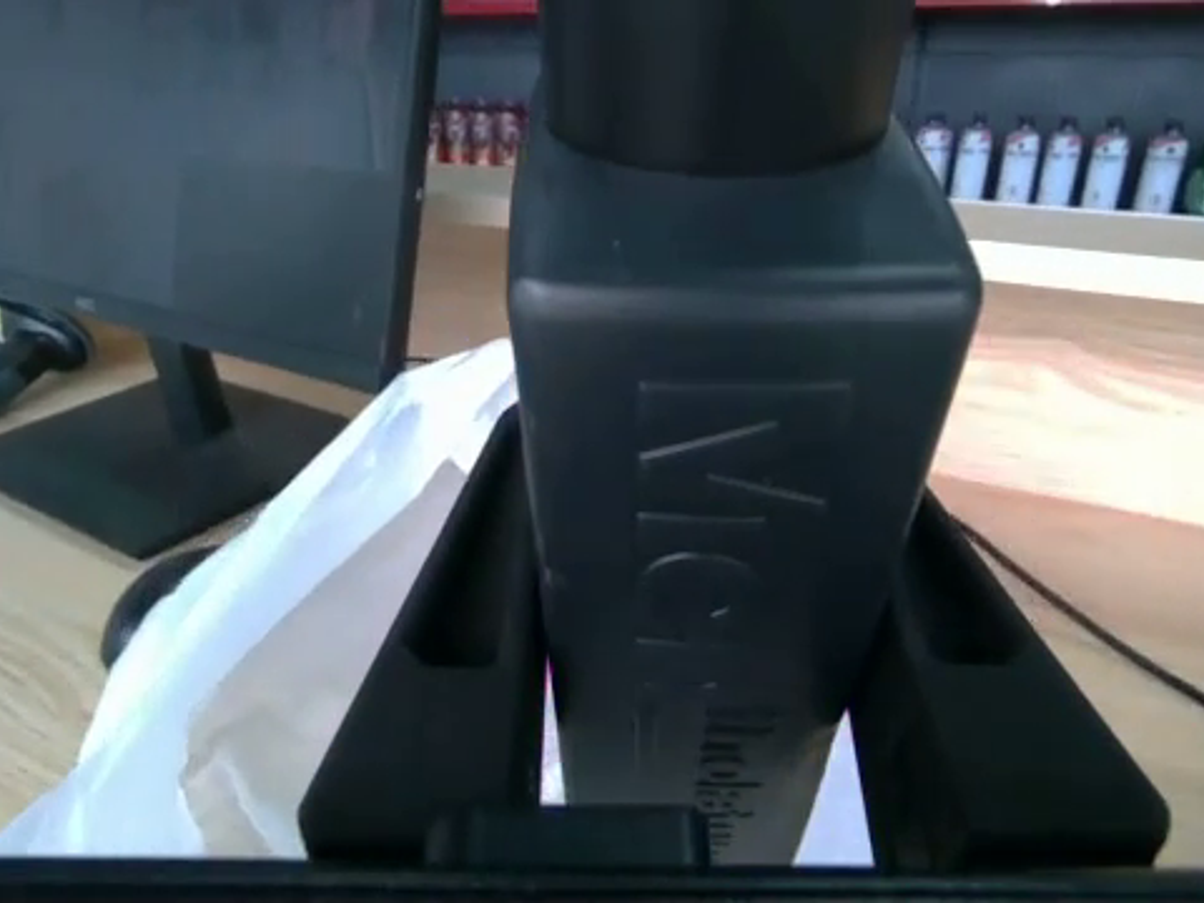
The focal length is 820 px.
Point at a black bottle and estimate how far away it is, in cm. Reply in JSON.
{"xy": [743, 289], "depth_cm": 5.6}
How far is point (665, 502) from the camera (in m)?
0.069
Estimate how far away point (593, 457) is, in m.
0.066
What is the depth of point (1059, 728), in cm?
7.2
